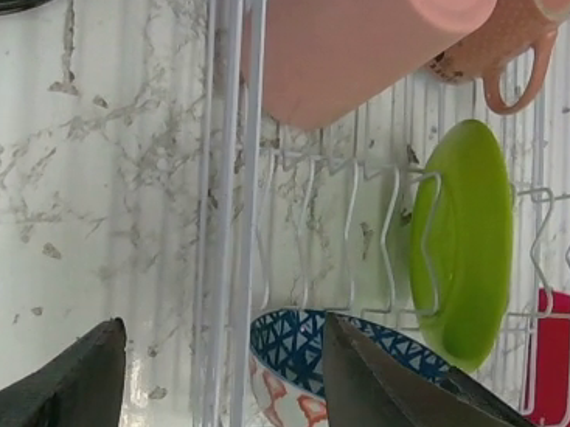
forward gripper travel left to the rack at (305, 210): 20.1 cm
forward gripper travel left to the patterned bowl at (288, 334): 11.7 cm
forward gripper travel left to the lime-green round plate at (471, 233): 12.1 cm
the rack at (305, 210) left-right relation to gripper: right
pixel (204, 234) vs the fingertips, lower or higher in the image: higher
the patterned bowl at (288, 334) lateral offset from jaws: 3.7 cm to the right
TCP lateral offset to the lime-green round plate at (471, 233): 12.2 cm to the right
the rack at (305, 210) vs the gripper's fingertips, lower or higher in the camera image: higher
